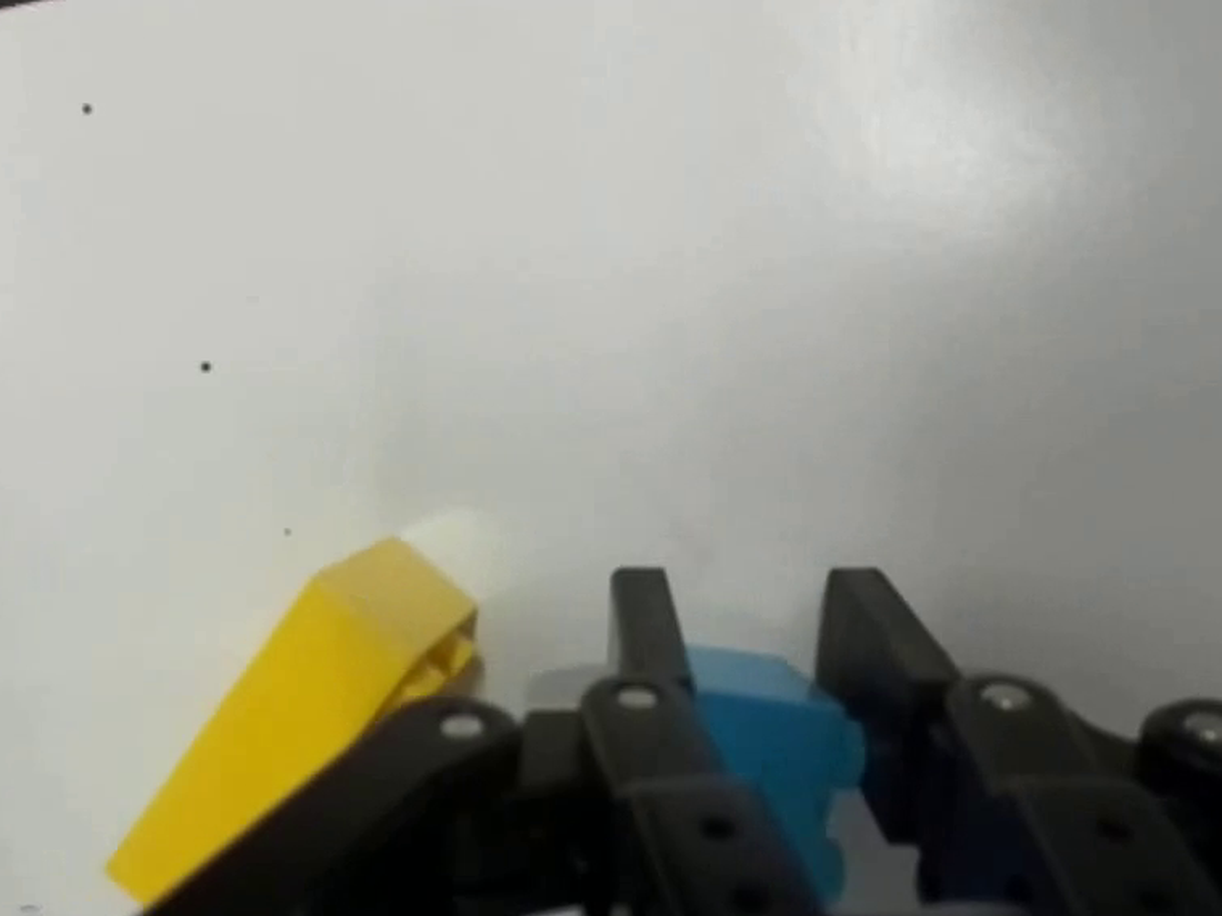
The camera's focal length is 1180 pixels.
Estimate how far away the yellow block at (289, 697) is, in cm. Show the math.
True span ≈ 5.6 cm
Endpoints: (155, 797), (449, 580)
Apparent span = √((449 - 155)² + (797 - 580)²) = 365 px
Distance = focal length × true span / apparent span = 1180 × 5.6 / 365 = 18.1 cm
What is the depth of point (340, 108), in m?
0.181
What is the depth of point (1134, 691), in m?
0.171
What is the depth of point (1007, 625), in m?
0.173
